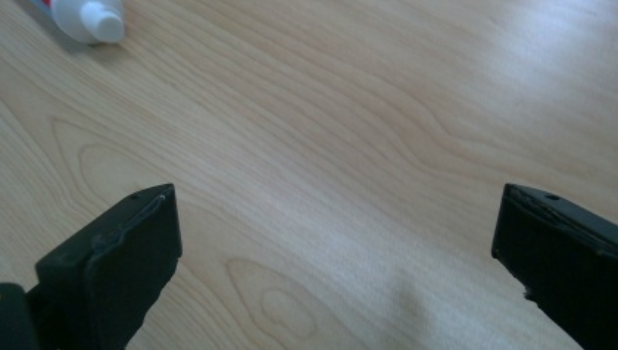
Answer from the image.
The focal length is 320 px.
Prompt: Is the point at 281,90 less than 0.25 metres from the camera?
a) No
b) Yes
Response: b

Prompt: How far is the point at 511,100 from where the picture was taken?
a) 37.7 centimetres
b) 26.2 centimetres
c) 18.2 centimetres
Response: c

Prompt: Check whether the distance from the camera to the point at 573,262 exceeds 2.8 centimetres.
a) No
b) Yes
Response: b

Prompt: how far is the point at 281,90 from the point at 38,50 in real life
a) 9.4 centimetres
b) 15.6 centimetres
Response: b

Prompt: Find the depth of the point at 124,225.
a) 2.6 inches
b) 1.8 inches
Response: a

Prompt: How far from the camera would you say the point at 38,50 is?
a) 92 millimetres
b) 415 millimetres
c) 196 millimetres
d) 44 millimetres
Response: c

